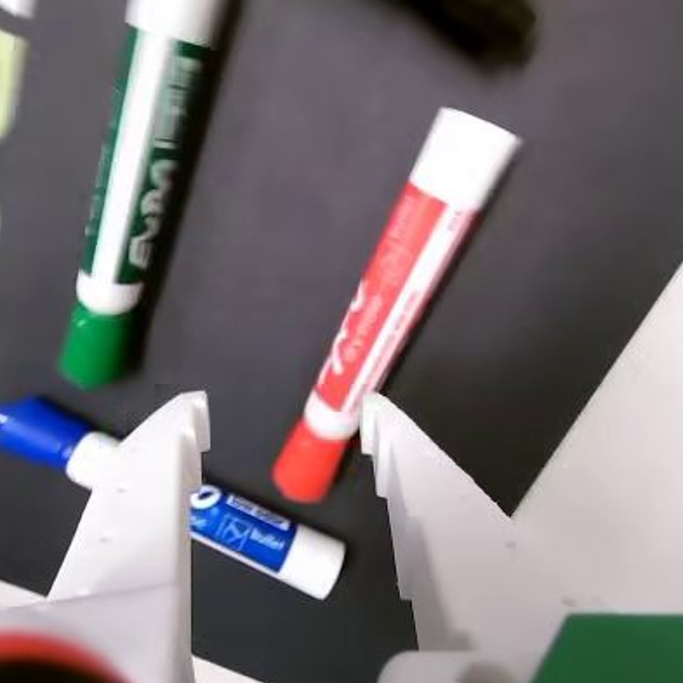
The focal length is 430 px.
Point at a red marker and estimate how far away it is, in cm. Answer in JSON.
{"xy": [466, 153], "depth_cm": 10.5}
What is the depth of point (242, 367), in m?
0.151
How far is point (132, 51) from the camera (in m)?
0.109
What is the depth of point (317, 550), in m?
0.162
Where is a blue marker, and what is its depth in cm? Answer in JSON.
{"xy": [280, 548], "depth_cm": 16.1}
